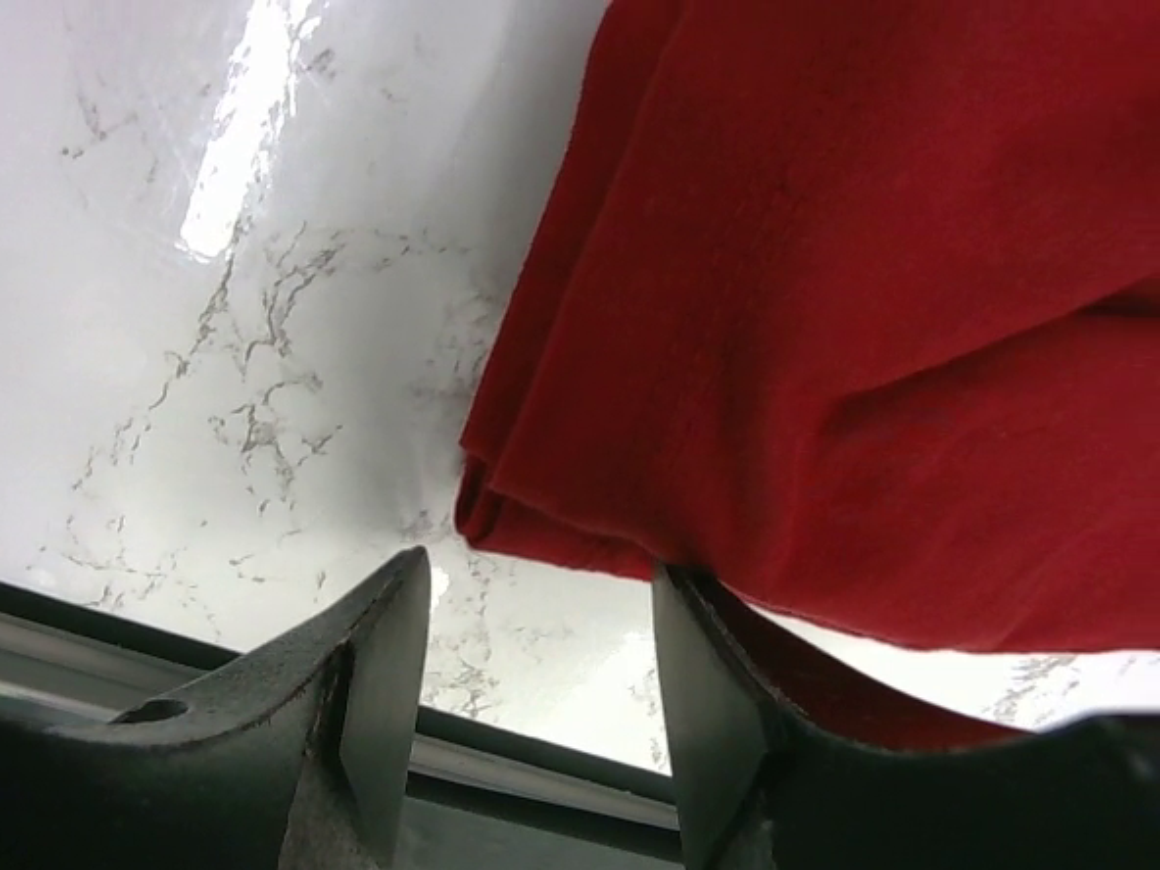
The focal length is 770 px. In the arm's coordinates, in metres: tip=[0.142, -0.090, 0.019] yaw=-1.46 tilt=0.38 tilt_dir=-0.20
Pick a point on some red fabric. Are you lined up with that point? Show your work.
Red fabric: pixel (827, 353)
Going straight down, the gripper lands at: (534, 563)
Error right in the image ≈ 0.045 m
Error up in the image ≈ 0.046 m
Image right, in the arm's axes = (cos(yaw), sin(yaw)) = (cos(-1.46), sin(-1.46)) = (0.111, -0.994)
Image up, in the arm's axes = (-sin(yaw), cos(yaw)) = (0.994, 0.111)
Move = error right × image right + error up × image up = 0.045 × (0.111, -0.994) + 0.046 × (0.994, 0.111) = (0.051, -0.040) m
New position = tip + move = (0.142, -0.090) + (0.051, -0.040) = (0.193, -0.130) m
Distance to move = √(0.051² + (-0.040)²) = 0.065 m
Lined up (within 0.02 m)? 0.065 ≥ 0.02, so no
